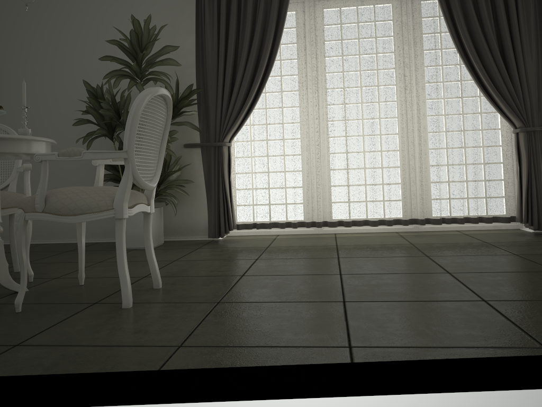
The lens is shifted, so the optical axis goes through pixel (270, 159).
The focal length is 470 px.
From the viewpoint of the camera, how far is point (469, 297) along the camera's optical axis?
2.13m

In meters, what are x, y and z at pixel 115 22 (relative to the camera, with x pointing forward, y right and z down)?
(4.94, -1.65, -1.44)

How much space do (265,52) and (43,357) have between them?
340 cm

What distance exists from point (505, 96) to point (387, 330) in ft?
10.4

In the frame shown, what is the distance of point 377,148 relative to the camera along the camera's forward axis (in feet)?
14.9

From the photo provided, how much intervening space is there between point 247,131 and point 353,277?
232cm

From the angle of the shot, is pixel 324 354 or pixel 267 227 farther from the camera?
pixel 267 227

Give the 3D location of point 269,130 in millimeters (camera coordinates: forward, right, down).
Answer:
(4620, -18, -288)

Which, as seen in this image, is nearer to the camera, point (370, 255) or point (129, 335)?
point (129, 335)

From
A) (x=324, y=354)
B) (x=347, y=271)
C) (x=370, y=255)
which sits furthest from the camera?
(x=370, y=255)

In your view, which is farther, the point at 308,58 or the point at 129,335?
the point at 308,58

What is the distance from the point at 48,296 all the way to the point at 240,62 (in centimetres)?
272

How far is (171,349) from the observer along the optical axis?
63.0 inches

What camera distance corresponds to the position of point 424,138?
4.49m

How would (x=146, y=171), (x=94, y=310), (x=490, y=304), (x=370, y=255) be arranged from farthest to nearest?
(x=370, y=255)
(x=146, y=171)
(x=94, y=310)
(x=490, y=304)

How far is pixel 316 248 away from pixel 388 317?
197cm

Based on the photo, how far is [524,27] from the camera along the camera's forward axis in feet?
13.8

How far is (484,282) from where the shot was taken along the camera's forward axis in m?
2.42

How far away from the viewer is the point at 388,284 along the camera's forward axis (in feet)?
8.03

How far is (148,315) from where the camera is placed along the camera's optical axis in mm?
2036

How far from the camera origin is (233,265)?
3169mm

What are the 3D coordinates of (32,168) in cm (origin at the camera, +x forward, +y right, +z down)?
(498, -254, 10)

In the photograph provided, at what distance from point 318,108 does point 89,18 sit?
2639 mm
